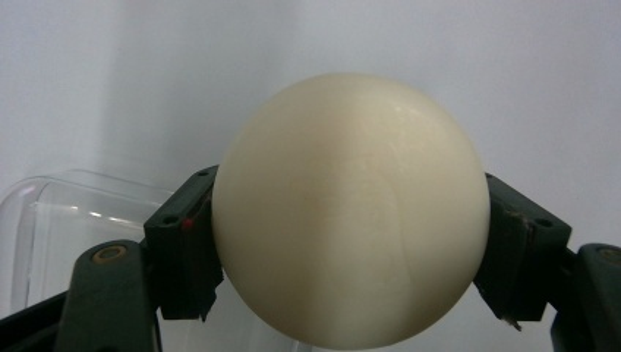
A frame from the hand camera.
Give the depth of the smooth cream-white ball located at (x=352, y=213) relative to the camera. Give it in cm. 6.8 centimeters
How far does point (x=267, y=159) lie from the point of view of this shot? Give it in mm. 70 millimeters
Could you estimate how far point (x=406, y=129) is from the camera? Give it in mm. 67 millimeters
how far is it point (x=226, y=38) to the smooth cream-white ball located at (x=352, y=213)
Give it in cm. 10.4 centimeters
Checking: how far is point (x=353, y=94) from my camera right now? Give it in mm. 68 millimeters
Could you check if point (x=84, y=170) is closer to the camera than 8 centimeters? Nope
